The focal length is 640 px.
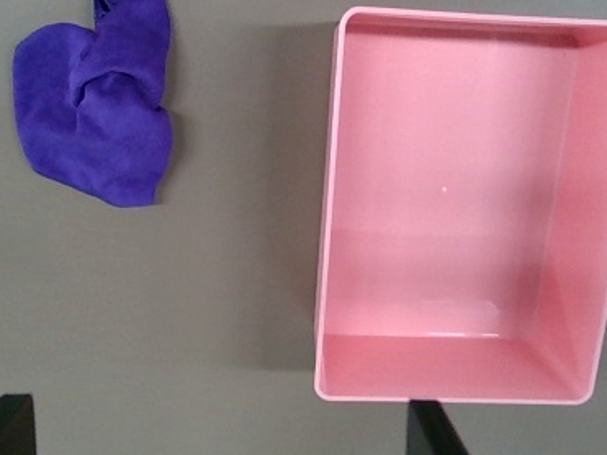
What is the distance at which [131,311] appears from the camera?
2.020 ft

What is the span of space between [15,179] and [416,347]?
16.21 inches

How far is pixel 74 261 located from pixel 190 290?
11.4 centimetres

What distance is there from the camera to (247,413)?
65.9cm

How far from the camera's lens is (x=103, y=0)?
516 mm

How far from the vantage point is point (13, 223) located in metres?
0.580

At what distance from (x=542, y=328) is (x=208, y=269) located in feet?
1.087

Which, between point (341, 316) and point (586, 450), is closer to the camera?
point (341, 316)

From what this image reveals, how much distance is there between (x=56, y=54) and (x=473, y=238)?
418 mm

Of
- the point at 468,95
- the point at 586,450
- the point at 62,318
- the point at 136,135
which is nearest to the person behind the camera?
the point at 136,135

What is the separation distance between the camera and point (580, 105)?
1.884 ft

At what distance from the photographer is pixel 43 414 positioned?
64.3 cm

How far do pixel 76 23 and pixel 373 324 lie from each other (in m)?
0.397

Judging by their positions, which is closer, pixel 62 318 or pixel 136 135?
pixel 136 135

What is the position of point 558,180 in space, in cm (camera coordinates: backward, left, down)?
(-60.7, -24.0, -4.5)

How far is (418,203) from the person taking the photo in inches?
23.72

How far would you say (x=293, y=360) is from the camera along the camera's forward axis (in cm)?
64.5

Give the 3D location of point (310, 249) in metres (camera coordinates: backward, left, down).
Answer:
(-0.610, -0.006, 0.020)

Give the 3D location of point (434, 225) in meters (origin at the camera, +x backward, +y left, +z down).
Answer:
(-0.611, -0.124, -0.003)

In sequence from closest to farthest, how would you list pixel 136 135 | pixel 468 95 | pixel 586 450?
pixel 136 135
pixel 468 95
pixel 586 450

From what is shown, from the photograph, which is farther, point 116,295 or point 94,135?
point 116,295

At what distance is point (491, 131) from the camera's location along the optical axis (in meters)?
0.588

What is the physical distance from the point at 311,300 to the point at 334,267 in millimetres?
40
